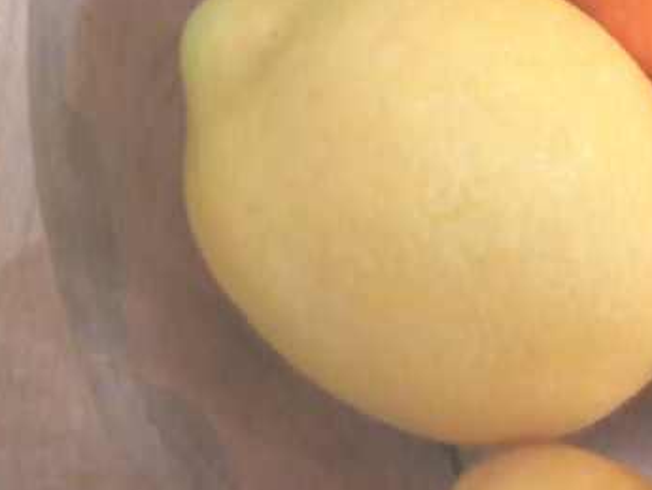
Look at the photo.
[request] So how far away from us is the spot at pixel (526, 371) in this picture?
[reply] 154mm.
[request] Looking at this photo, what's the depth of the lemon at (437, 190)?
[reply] 148mm.
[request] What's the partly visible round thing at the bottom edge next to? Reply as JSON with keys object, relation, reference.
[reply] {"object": "orange-yellow round thing", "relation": "next to", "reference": "lemon"}
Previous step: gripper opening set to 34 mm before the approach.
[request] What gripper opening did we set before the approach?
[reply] 34 mm
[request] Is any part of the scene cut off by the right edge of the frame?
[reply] Yes, the right side of the scene runs out of frame.
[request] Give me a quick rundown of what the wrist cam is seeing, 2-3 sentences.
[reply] A big yellow lemon with a slightly green tip fills most of the view. Parts of two orange-coloured round things show at the top right and bottom right edges. They seem to be in a clear, see-through container over a brownish wood-look surface.
